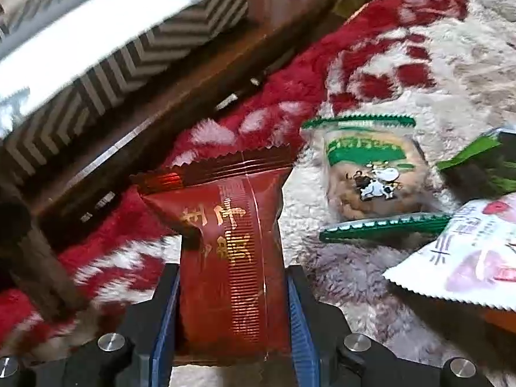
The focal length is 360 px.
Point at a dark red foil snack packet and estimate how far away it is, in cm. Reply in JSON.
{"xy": [221, 203], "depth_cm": 10.6}
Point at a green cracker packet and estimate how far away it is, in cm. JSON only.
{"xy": [512, 159], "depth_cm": 12.0}
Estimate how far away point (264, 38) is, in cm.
24.3
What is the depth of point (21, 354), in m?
0.155
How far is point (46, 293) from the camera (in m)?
0.151
